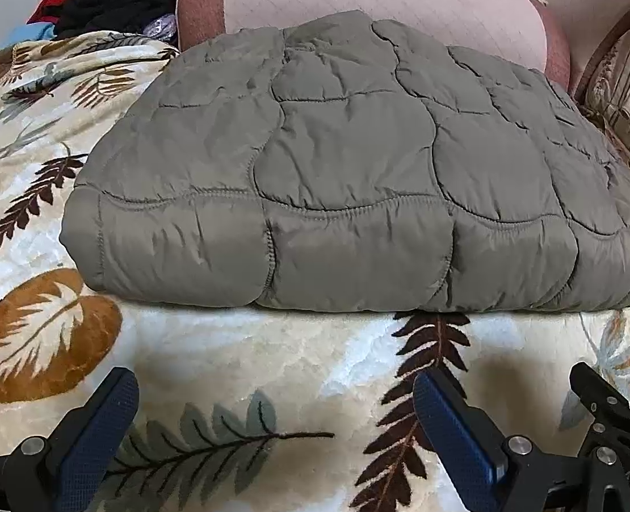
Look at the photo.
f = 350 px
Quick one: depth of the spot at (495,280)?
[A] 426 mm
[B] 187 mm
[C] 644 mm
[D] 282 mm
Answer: B
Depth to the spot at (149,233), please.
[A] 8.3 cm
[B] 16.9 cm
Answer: B
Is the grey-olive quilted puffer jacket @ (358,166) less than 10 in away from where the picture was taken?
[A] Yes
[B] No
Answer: A
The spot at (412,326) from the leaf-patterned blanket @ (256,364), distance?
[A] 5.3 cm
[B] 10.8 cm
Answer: B
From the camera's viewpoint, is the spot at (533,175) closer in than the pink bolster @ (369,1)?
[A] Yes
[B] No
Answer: A
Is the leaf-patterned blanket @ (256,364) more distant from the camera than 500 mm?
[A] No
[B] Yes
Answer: A
